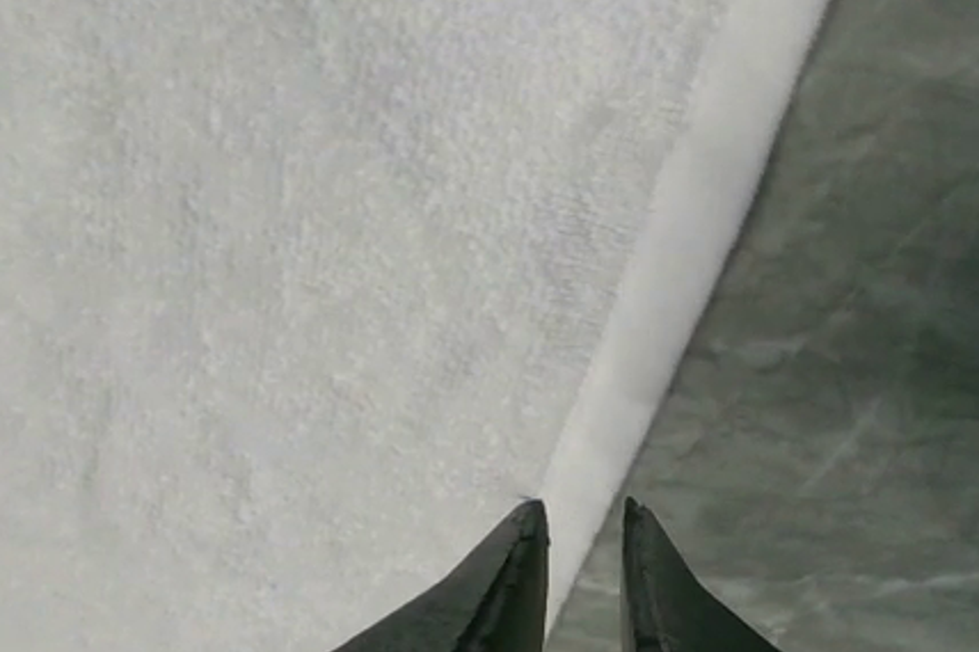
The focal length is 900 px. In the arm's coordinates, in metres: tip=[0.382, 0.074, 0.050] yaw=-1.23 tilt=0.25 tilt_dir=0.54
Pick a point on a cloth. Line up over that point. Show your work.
Cloth: at (307, 200)
Spot straight below the gripper: (597, 397)
Error right in the picture ~ -0.050 m
Error up in the picture ~ 0.041 m
Picture right, in the arm's axes = (cos(yaw), sin(yaw)) = (cos(-1.23), sin(-1.23)) = (0.334, -0.942)
Picture up, in the arm's axes = (-sin(yaw), cos(yaw)) = (0.942, 0.334)
Move = error right * picture right + error up * picture up = -0.050 * (0.334, -0.942) + 0.041 * (0.942, 0.334) = (0.022, 0.061) m
New position = tip + move = (0.382, 0.074) + (0.022, 0.061) = (0.404, 0.135) m
Distance to move = sqrt(0.022**2 + 0.061**2) = 0.065 m
Lined up already (within 0.02 m)? 0.065 >= 0.02, so no
